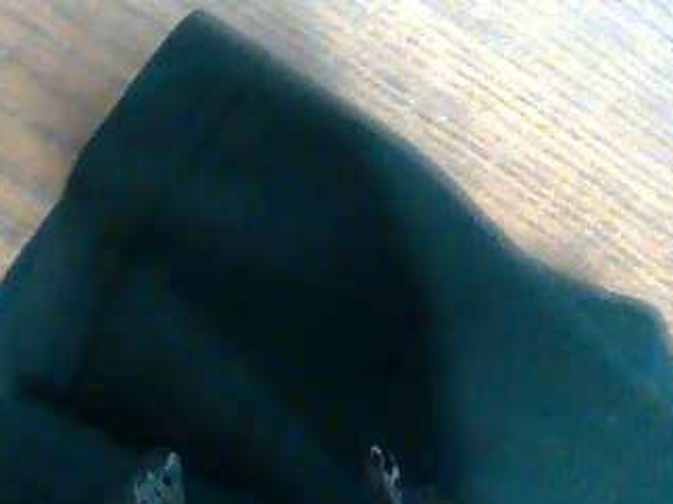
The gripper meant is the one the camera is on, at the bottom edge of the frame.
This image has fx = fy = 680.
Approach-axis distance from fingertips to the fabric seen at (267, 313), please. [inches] 2.2 inches ahead.
